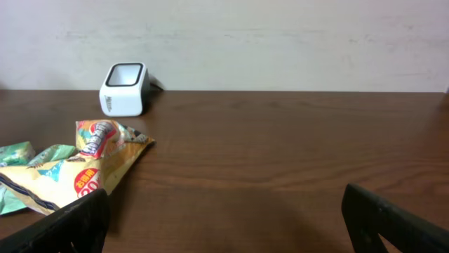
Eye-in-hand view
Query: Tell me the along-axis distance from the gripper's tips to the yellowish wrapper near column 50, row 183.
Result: About 10.9 cm, forward only.
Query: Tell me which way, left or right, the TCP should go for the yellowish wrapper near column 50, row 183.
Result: Going by the photo, left.
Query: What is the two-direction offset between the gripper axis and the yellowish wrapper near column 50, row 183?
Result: It's 17.3 cm left and 7.6 cm down in the gripper's frame.
